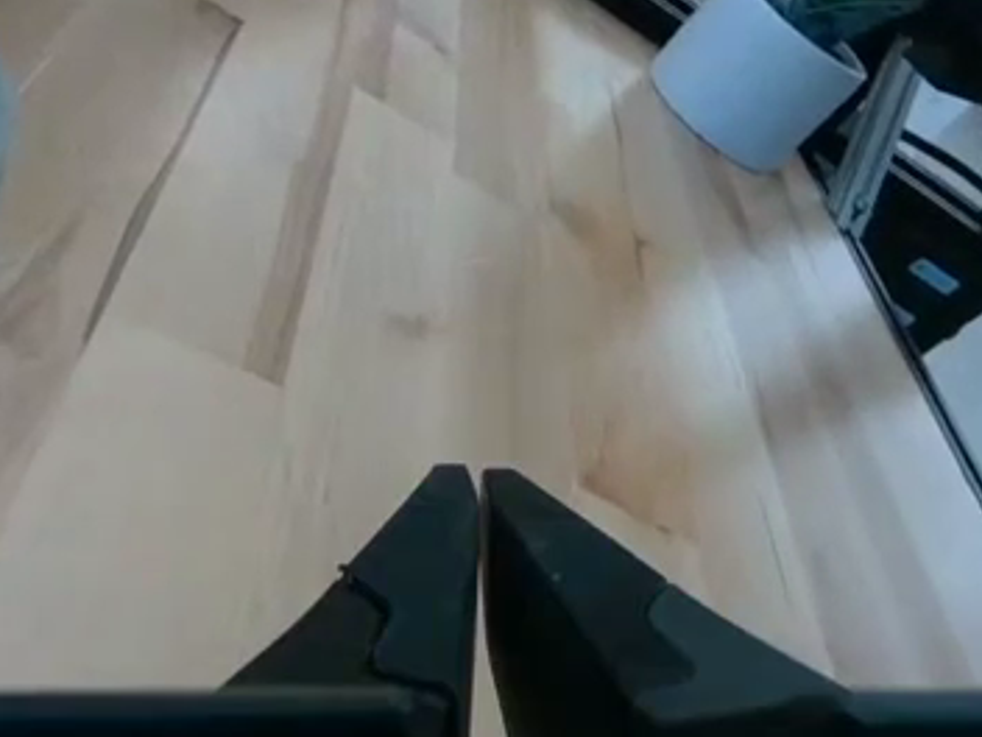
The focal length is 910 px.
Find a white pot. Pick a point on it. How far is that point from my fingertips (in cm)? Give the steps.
Where the fingertips would meet: pixel (479, 504), depth ≈ 11.0 cm
White pot: pixel (751, 82), depth ≈ 47.9 cm
Forward = object depth - fingertip depth = 47.9 - 11.0 = 36.9 cm
Right of the fingertips ≈ 17.9 cm
Down from the fingertips ≈ -16.0 cm
Total distance = sqrt(forward^2 + right^2 + down^2) = sqrt(36.9^2 + 17.9^2 + (-16.0)^2) = 44.0 cm
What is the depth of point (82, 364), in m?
0.181
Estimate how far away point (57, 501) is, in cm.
15.9
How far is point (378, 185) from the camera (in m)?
0.287
